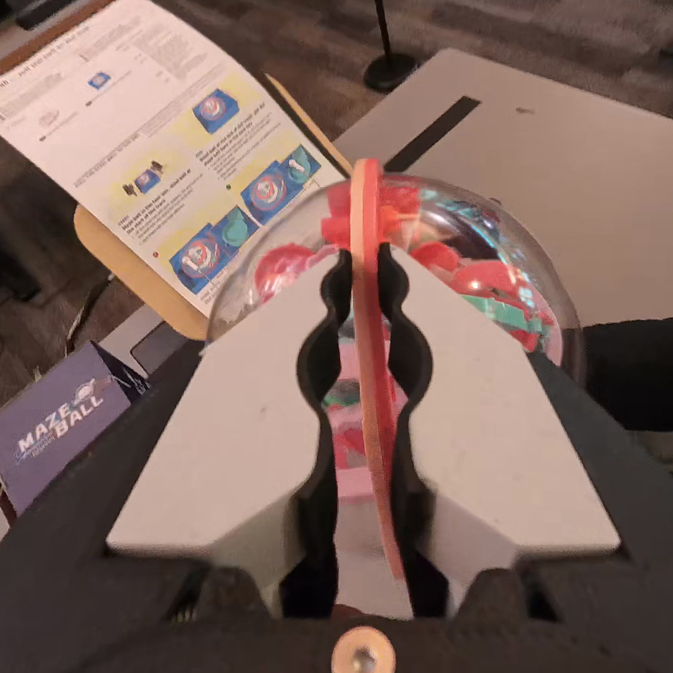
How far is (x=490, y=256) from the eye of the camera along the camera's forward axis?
0.543 ft

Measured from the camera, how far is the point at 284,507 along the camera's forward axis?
0.070 metres

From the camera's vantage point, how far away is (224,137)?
68.0 cm

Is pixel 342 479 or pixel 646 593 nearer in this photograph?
pixel 646 593

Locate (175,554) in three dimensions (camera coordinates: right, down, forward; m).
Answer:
(-0.019, 0.026, 0.066)

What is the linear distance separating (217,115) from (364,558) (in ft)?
1.980

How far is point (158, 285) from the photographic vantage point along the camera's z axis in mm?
660

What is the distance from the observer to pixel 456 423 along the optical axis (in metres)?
0.080

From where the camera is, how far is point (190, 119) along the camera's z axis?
667 mm

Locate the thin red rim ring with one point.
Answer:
(367, 358)

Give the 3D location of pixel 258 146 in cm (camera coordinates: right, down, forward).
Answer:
(-10.6, -26.4, 69.6)

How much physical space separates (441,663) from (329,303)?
7.3cm

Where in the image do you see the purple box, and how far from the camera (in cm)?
(61, 424), 67.4 cm

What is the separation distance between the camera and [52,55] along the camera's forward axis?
0.687 metres

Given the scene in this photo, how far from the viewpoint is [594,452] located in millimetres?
74

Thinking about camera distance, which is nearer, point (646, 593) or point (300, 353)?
point (646, 593)

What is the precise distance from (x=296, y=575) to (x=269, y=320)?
1.815ft

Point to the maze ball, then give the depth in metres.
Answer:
[450,260], 0.161 metres

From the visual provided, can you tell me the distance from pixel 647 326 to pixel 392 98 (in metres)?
0.809
